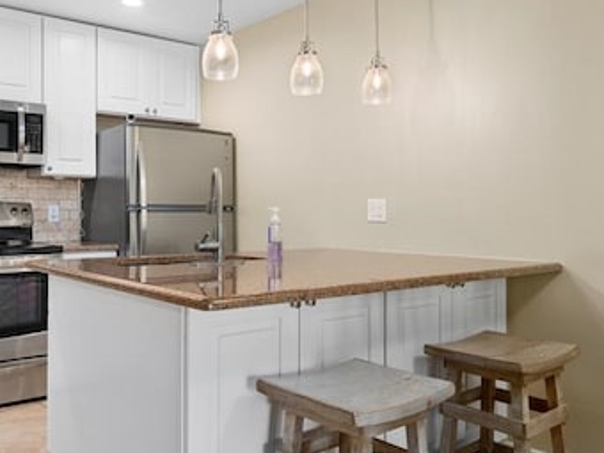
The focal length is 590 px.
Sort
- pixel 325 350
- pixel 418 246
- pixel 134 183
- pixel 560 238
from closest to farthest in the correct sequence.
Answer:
pixel 325 350 → pixel 560 238 → pixel 418 246 → pixel 134 183

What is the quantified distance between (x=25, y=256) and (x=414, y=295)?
227cm

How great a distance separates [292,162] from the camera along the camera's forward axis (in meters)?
3.82

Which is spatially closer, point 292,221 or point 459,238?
point 459,238

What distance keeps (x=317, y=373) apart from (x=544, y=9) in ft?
6.17

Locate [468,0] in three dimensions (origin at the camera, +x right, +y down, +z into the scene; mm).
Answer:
(778, -1078, 2882)

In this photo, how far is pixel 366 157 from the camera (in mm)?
3340

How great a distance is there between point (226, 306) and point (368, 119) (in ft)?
7.00

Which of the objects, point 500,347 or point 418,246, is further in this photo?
point 418,246

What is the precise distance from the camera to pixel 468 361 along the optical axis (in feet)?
7.02

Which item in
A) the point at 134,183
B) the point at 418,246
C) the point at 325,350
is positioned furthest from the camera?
the point at 134,183

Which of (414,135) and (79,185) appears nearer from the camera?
(414,135)

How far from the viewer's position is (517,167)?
2725 mm

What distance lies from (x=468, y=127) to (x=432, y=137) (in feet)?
0.64

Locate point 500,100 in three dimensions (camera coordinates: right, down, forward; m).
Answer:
(0.88, -0.58, 2.78)

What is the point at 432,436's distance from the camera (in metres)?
2.47

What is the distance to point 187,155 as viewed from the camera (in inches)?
156

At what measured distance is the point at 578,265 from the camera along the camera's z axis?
8.41ft

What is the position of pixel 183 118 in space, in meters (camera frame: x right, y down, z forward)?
(-0.92, -0.84, 4.43)

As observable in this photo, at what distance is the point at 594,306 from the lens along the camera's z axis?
99.5 inches

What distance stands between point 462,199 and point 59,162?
255cm

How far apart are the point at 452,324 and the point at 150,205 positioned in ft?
6.82

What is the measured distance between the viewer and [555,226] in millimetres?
2614
